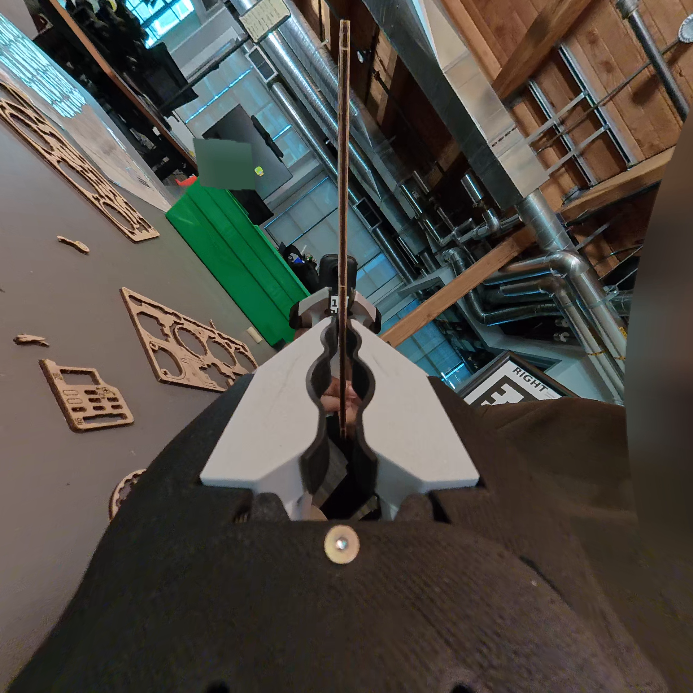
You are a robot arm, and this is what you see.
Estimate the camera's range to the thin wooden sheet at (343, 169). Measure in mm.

137 millimetres

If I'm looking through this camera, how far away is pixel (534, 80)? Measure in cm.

251.5 centimetres

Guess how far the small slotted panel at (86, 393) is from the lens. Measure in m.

0.135 metres

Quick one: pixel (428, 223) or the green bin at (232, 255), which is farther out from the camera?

pixel (428, 223)

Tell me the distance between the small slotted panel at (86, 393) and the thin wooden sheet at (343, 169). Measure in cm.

15.9 centimetres

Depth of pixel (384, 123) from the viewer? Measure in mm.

4361 millimetres

